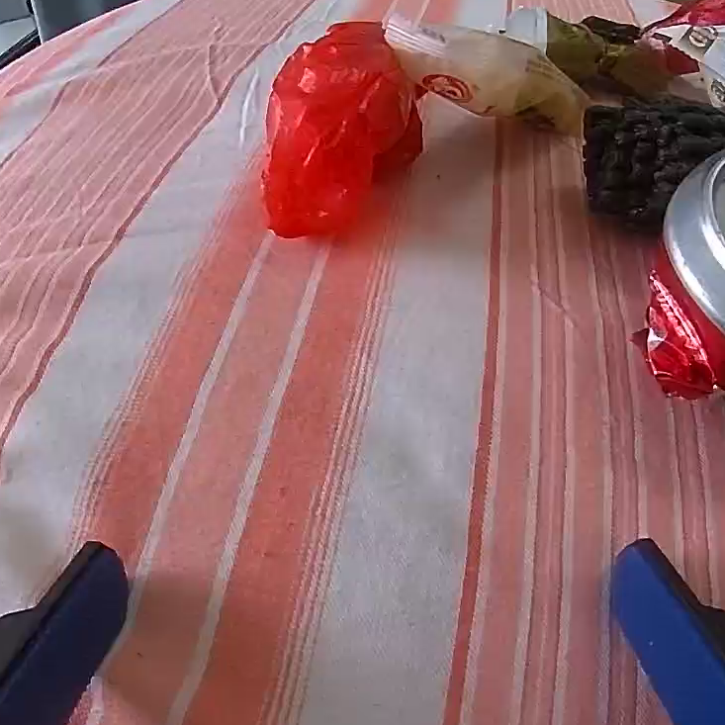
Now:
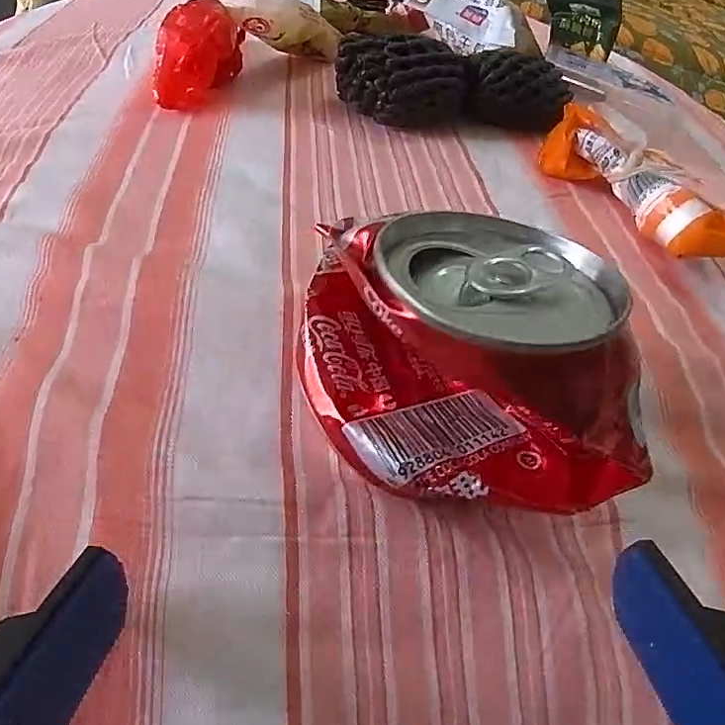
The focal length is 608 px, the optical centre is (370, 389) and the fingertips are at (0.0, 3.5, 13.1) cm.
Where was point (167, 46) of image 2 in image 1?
[283, 131]
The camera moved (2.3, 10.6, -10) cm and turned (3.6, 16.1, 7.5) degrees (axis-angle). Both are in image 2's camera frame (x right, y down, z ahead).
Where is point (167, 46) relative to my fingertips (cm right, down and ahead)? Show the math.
In image 1: (283, 131)
Lens distortion: too large to triangulate
Estimated depth ≈ 23.6 cm
Right of the camera ≈ -9.3 cm
Down from the camera ≈ -15.8 cm
From the fingertips = (right, down, depth) − fingertips = (-9.3, -15.8, 23.6) − (0.0, 3.5, 13.1) = (-9.3, -19.3, 10.5) cm
Between the fingers? no
